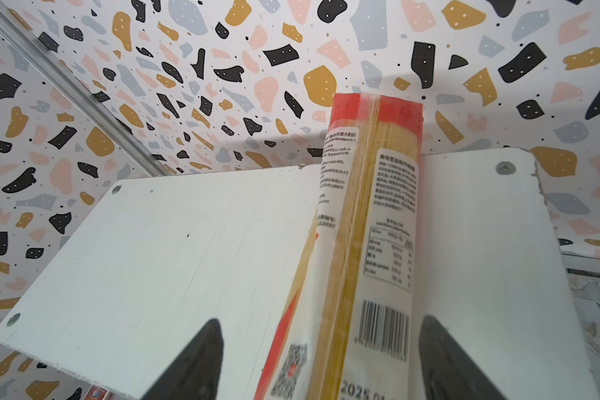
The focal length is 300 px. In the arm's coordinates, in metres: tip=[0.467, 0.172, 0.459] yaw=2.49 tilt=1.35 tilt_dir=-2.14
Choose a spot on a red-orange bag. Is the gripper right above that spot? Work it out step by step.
Red-orange bag: pixel (371, 199)
Spot straight below the gripper: (369, 392)
Offset right in the picture ≈ 0.015 m
Offset up in the picture ≈ 0.099 m
Picture right, in the arm's axes = (cos(yaw), sin(yaw)) = (cos(2.49), sin(2.49)) = (-0.795, 0.606)
Picture up, in the arm's axes = (-sin(yaw), cos(yaw)) = (-0.606, -0.795)
Move = offset right · picture right + offset up · picture up = 0.015 · (-0.795, 0.606) + 0.099 · (-0.606, -0.795) = (-0.072, -0.070) m
New position = tip + move = (0.467, 0.172) + (-0.072, -0.070) = (0.395, 0.102) m
Length of the move = √((-0.072)² + (-0.070)²) = 0.100 m
Lined up (within 0.02 m)? 0.100 ≥ 0.02, so no
